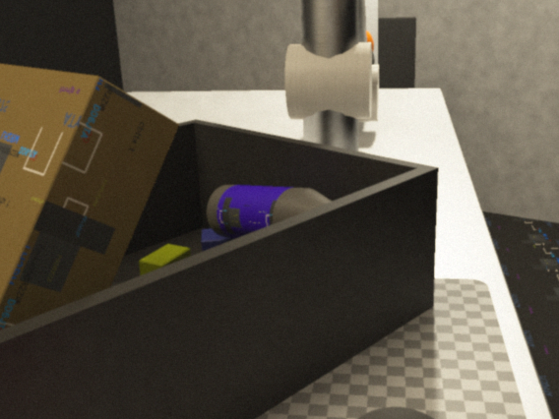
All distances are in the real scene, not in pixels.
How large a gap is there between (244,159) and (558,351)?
5.128ft

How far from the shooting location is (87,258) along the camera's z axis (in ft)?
1.300

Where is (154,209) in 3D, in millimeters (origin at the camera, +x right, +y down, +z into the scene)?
(-128, 0, 714)

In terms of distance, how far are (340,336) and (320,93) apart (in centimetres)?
39.4

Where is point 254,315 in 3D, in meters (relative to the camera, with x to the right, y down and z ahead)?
(-0.015, 0.064, 0.425)

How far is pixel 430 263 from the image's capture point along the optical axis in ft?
1.839

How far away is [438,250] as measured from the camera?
69.0 centimetres

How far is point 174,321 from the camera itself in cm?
38.1

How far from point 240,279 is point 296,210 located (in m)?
0.153

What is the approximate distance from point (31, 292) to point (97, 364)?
59mm

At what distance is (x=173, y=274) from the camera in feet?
1.225

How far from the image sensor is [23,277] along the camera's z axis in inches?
14.61

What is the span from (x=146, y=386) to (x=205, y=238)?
0.284 meters

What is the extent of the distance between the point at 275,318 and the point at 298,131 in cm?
78.2

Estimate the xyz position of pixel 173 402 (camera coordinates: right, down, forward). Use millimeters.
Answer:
(-59, 108, 393)

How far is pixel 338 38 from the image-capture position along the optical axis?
0.810 meters

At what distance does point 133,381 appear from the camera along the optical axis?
1.212ft

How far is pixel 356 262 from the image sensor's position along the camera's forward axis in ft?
1.603
